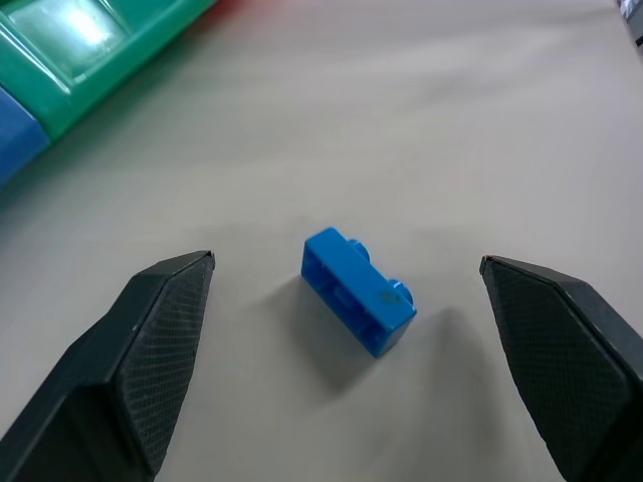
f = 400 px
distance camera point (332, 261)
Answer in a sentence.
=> Looking through the camera, point (332, 261) is about 4.1 inches away.
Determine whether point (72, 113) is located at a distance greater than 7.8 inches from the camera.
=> no
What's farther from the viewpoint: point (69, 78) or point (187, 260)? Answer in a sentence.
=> As for point (69, 78) and point (187, 260), the farther away is point (69, 78).
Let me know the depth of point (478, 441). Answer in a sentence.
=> The range from the camera to point (478, 441) is 3.5 inches.
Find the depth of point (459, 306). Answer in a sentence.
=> Point (459, 306) appears at a camera distance of 4.4 inches.
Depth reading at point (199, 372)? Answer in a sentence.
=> Point (199, 372) has a depth from the camera of 3.8 inches.
